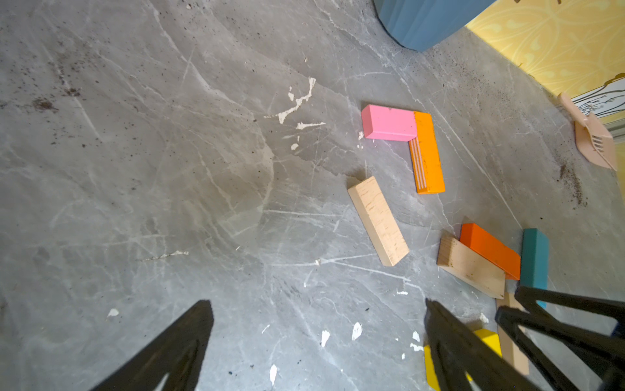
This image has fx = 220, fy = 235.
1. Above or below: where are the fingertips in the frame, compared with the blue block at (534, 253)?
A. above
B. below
B. below
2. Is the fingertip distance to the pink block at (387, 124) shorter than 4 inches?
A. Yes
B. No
B. No
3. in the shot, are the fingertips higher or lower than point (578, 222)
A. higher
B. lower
B. lower
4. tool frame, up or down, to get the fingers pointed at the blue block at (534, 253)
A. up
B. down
B. down
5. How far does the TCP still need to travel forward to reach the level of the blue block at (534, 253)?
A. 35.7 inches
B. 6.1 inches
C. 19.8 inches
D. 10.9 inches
B. 6.1 inches
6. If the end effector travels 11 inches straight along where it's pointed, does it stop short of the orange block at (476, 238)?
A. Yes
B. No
B. No
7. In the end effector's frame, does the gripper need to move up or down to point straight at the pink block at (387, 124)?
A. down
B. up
B. up
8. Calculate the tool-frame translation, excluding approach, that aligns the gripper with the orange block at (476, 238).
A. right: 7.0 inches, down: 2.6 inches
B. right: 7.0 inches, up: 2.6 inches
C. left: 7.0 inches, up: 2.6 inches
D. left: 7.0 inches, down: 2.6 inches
A. right: 7.0 inches, down: 2.6 inches
